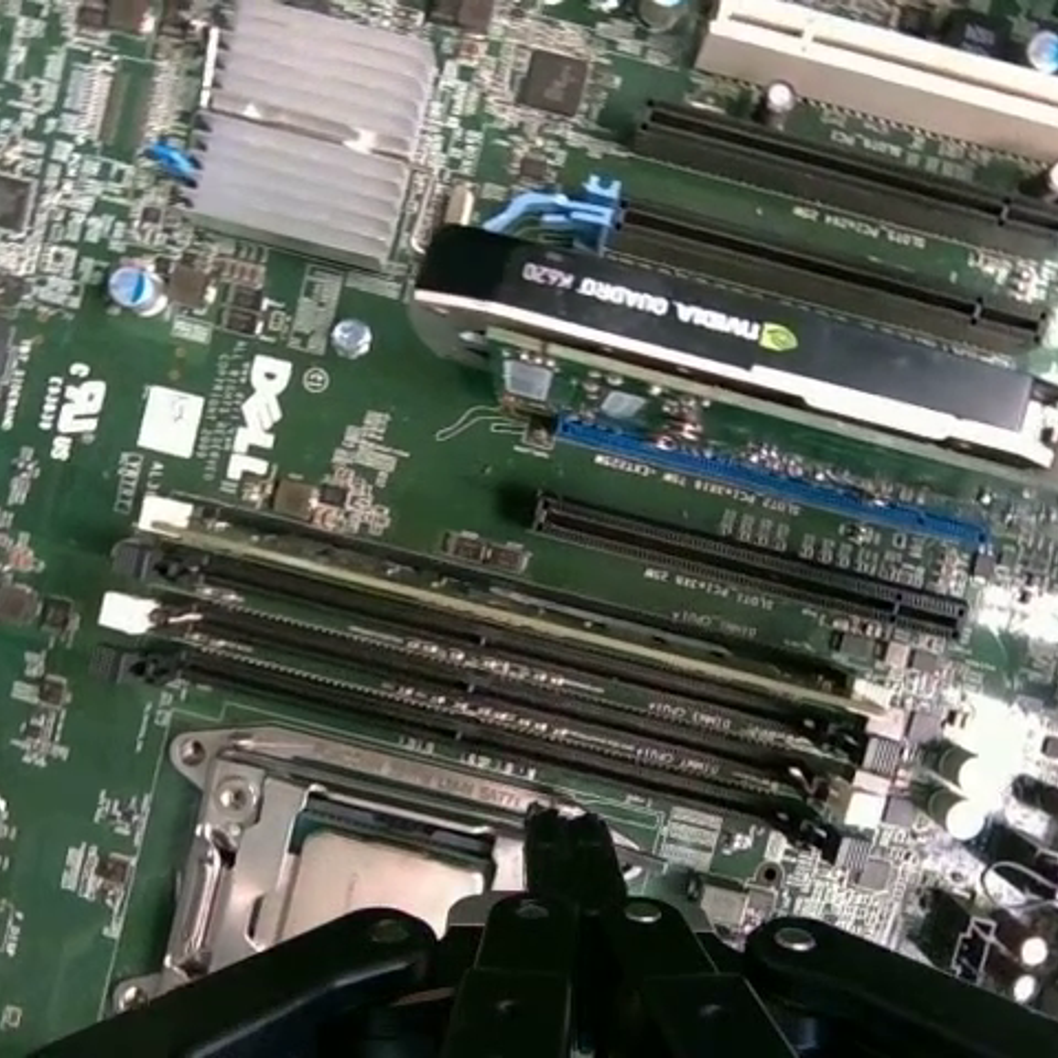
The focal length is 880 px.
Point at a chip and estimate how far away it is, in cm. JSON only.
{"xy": [556, 78], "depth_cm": 18.3}
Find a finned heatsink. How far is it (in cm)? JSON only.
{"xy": [311, 120], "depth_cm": 17.5}
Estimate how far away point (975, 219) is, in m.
0.175
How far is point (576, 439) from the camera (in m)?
0.181
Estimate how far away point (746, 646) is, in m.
0.189
